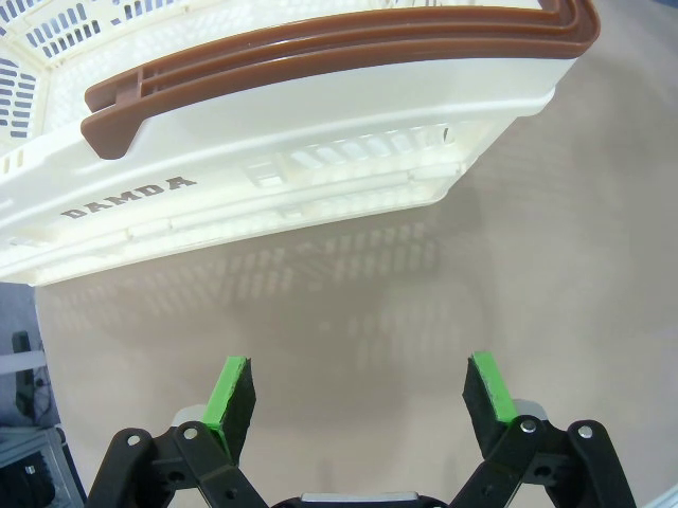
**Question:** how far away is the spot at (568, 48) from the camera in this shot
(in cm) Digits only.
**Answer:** 8.4

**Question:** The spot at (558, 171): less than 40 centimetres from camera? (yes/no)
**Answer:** yes

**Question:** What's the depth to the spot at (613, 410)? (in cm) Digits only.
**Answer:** 26.3

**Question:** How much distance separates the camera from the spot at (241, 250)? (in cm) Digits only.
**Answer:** 28.4

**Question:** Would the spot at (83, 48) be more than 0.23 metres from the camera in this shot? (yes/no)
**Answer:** yes

